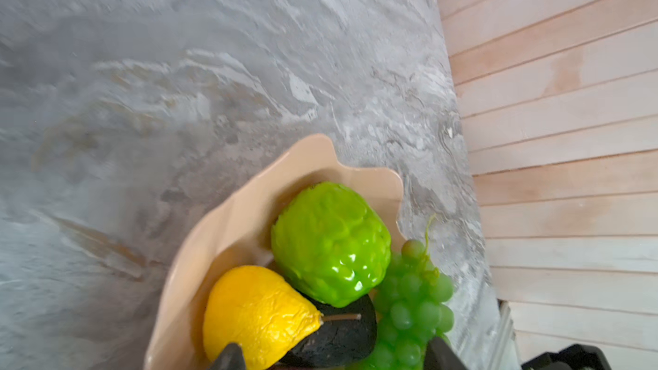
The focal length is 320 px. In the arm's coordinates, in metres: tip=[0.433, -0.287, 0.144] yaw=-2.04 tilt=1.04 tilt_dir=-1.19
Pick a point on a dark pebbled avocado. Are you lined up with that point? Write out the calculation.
Dark pebbled avocado: pixel (338, 344)
Going straight down, the gripper lands at: (185, 321)
Gap right in the image ≈ 0.098 m
Gap up in the image ≈ -0.025 m
Image right, in the arm's axes = (cos(yaw), sin(yaw)) = (cos(-2.04), sin(-2.04)) = (-0.452, -0.892)
Image up, in the arm's axes = (-sin(yaw), cos(yaw)) = (0.892, -0.452)
Move = gap right * image right + gap up * image up = 0.098 * (-0.452, -0.892) + (-0.025) * (0.892, -0.452) = (-0.067, -0.076) m
Goal = tip + move = (0.433, -0.287) + (-0.067, -0.076) = (0.366, -0.363) m
Length of the move = sqrt((-0.067)^2 + (-0.076)^2) = 0.101 m
Lined up (within 0.02 m)? 0.101 >= 0.02, so no
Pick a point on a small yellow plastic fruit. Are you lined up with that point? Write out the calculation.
Small yellow plastic fruit: pixel (260, 315)
Going straight down, the gripper lands at: (185, 321)
Gap right in the image ≈ 0.026 m
Gap up in the image ≈ 0.002 m
Image right, in the arm's axes = (cos(yaw), sin(yaw)) = (cos(-2.04), sin(-2.04)) = (-0.452, -0.892)
Image up, in the arm's axes = (-sin(yaw), cos(yaw)) = (0.892, -0.452)
Move = gap right * image right + gap up * image up = 0.026 * (-0.452, -0.892) + 0.002 * (0.892, -0.452) = (-0.010, -0.024) m
Goal = tip + move = (0.433, -0.287) + (-0.010, -0.024) = (0.423, -0.311) m
Length of the move = sqrt((-0.010)^2 + (-0.024)^2) = 0.026 m
Lined up (within 0.02 m)? 0.026 >= 0.02, so no
